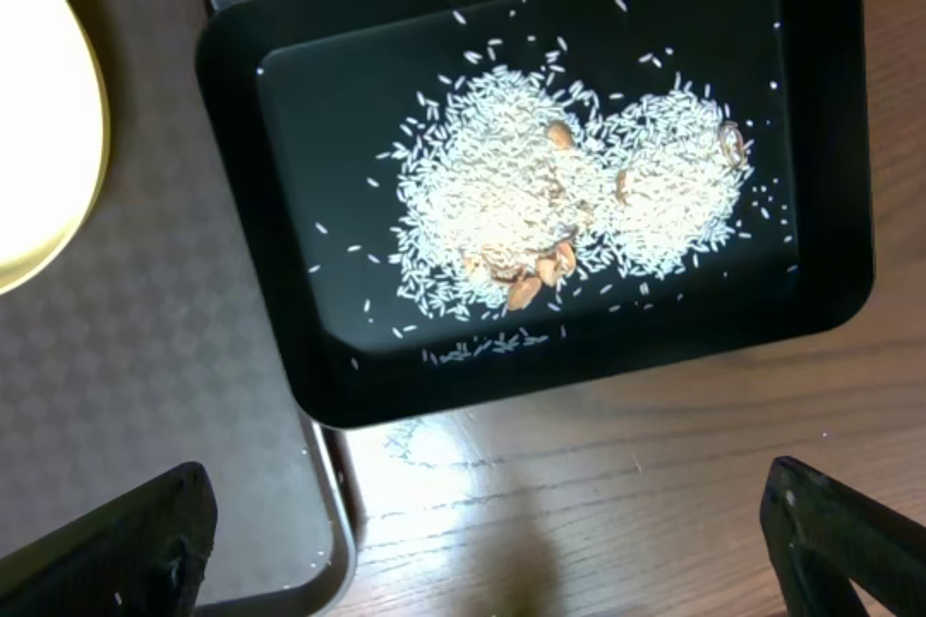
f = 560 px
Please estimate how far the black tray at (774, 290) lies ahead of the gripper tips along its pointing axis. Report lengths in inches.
7.8 in
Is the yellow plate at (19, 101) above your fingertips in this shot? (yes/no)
yes
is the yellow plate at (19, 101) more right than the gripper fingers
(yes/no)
no
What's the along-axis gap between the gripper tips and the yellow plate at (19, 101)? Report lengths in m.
0.199 m
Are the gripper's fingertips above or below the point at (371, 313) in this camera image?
below
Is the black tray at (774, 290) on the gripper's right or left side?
right
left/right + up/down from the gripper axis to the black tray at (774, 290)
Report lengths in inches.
6.1 in to the right, then 1.7 in down
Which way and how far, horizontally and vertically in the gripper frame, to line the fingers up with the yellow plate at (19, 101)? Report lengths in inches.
8.4 in to the left, then 2.0 in up
